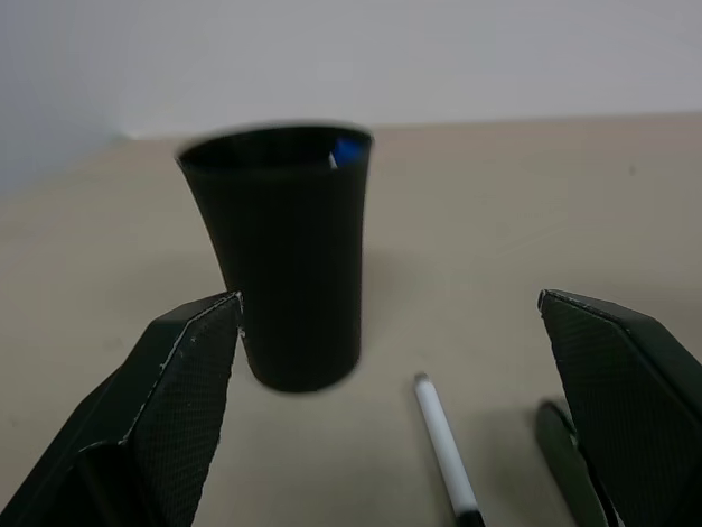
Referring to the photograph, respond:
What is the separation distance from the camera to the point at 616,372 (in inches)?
2.88

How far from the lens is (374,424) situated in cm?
21.0

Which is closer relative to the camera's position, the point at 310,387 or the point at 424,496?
the point at 424,496

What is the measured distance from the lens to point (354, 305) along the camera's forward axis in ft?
0.778

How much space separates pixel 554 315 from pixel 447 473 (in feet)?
0.353

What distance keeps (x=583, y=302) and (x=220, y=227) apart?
144 mm

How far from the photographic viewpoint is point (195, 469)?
2.86 inches

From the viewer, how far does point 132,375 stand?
64 millimetres

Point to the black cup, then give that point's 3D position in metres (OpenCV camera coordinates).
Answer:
[286, 256], at (-0.028, -0.003, 0.191)

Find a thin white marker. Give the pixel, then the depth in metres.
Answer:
(443, 451), 0.185 metres

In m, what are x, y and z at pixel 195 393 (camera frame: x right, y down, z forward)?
(-0.026, 0.022, 0.073)

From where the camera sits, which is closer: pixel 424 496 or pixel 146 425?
pixel 146 425

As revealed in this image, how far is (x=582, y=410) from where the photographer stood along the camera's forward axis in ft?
0.277

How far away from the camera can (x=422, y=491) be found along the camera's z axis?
0.573 ft

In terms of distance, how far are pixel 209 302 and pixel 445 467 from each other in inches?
5.26

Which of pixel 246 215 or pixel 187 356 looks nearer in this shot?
pixel 187 356

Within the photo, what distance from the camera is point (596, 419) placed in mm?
80

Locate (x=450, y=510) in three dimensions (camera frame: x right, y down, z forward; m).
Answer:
(0.038, 0.094, 0.166)

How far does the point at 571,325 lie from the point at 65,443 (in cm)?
8.9
